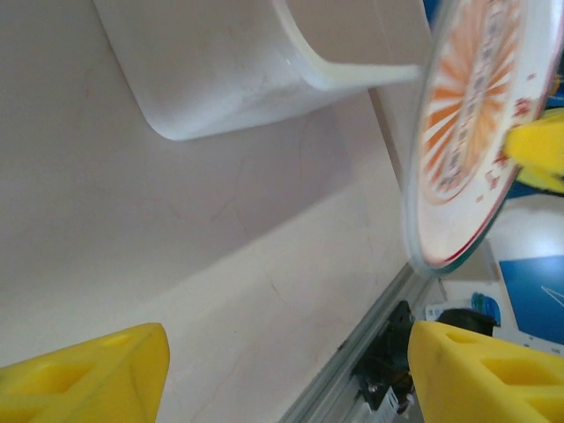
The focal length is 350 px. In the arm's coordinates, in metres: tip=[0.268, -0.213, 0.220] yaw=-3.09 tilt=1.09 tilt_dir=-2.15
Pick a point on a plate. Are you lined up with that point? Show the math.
Plate: pixel (494, 59)
Spot straight below the gripper: (52, 338)
Gap right in the picture ≈ 0.105 m
Gap up in the picture ≈ 0.136 m
Picture right, in the arm's axes = (cos(yaw), sin(yaw)) = (cos(-3.09), sin(-3.09)) = (-0.999, -0.052)
Picture up, in the arm's axes = (-sin(yaw), cos(yaw)) = (0.052, -0.999)
Move = gap right × picture right + gap up × picture up = 0.105 × (-0.999, -0.052) + 0.136 × (0.052, -0.999) = (-0.098, -0.141) m
Target = tip + move = (0.268, -0.213) + (-0.098, -0.141) = (0.170, -0.354) m
Distance to move = √((-0.098)² + (-0.141)²) = 0.172 m
Lined up (within 0.02 m)? 0.172 ≥ 0.02, so no
